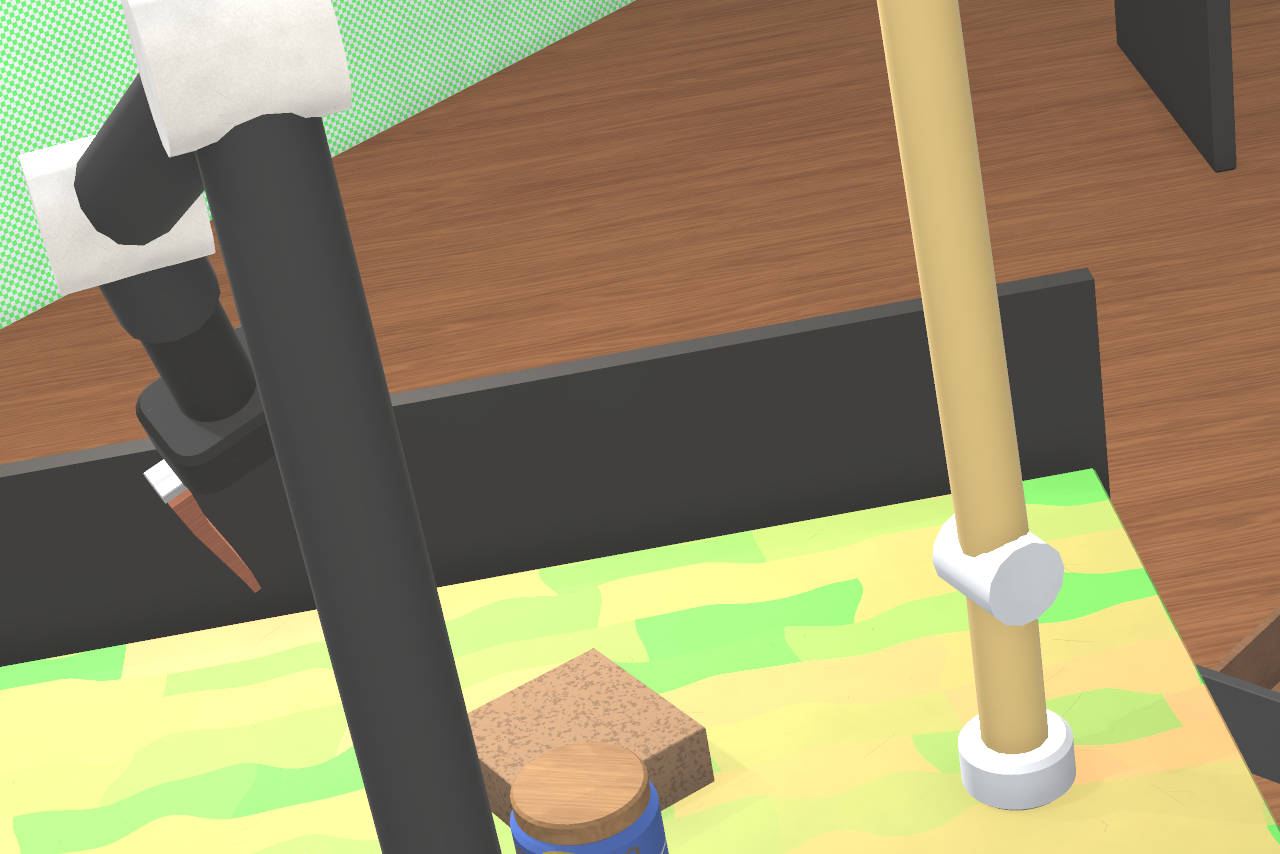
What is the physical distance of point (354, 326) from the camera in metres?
0.963

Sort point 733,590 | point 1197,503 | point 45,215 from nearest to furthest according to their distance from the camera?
point 45,215
point 733,590
point 1197,503

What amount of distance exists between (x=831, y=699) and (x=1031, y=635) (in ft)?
0.697

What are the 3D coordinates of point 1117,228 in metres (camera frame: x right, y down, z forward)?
(0.689, -0.286, 3.648)

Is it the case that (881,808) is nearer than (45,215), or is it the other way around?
(45,215)

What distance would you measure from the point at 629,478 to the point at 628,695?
24.9 centimetres

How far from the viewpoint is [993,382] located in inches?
56.30

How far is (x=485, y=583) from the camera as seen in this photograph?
1.889 meters

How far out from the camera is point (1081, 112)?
402.7 cm

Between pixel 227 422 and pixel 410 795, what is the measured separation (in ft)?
0.827

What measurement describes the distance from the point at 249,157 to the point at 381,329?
9.244ft

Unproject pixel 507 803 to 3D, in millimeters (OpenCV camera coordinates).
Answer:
(-84, 240, 1612)

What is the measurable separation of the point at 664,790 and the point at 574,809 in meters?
0.225

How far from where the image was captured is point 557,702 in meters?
1.663

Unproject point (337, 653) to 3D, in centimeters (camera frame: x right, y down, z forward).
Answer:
(-12.2, 9.1, 101.6)

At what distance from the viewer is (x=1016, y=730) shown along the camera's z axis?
154.8 centimetres

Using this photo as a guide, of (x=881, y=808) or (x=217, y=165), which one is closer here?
(x=217, y=165)

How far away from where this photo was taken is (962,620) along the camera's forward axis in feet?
5.747

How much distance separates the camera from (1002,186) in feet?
12.571

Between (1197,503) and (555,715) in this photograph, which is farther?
(1197,503)

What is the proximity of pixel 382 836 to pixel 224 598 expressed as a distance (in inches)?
33.58

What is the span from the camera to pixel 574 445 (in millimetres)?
1848

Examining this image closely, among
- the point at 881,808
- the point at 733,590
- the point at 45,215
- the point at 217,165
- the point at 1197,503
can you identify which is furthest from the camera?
the point at 1197,503
